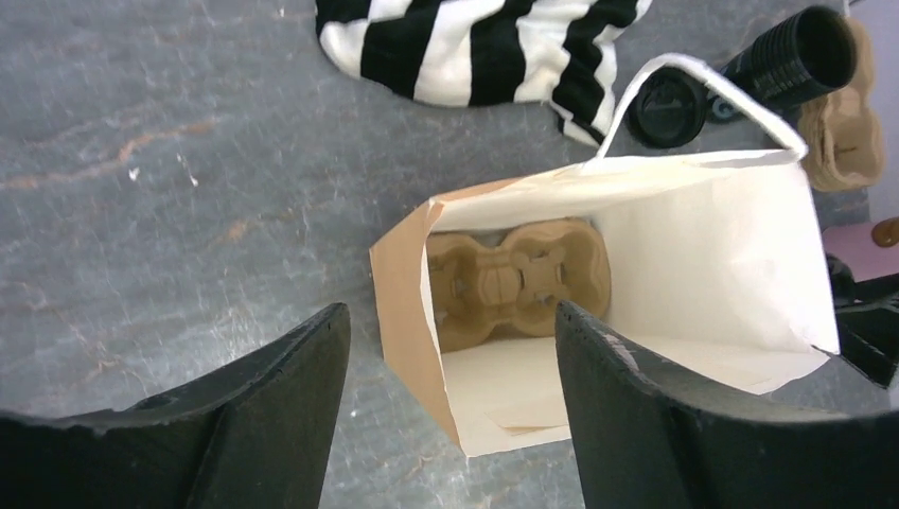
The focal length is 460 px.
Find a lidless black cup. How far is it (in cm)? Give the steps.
Location: (797, 64)
Edges: (772, 28), (814, 98)
Apparent span = √((814 − 772)² + (98 − 28)²) = 82 px
True span ≈ 8.4 cm
Depth = focal length × true span ÷ apparent span = 460 × 8.4 ÷ 82 = 47.1 cm
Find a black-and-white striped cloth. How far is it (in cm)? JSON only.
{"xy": [463, 53], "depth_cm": 44.3}
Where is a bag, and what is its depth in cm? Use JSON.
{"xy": [703, 220], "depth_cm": 31.0}
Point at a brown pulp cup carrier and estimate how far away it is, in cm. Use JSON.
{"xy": [500, 285], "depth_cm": 42.5}
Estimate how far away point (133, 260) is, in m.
0.39
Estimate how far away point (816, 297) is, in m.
0.25
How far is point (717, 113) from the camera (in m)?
0.55
